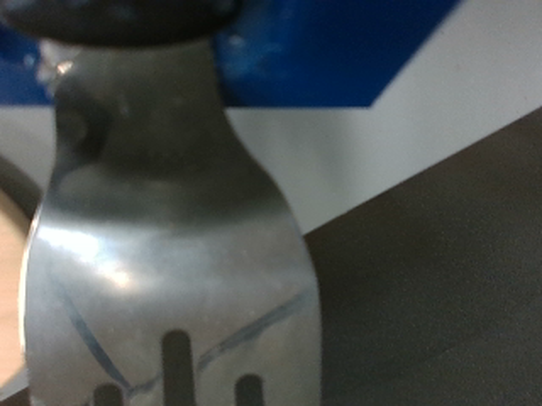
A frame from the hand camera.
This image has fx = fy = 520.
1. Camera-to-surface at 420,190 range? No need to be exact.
426 millimeters
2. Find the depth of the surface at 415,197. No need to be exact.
422 millimeters
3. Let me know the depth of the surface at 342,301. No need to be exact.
368 millimeters
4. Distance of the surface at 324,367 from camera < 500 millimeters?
yes
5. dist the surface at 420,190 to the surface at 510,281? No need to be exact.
122 millimeters
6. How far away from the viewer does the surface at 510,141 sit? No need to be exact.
430 millimeters
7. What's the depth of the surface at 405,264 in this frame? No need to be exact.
371 millimeters
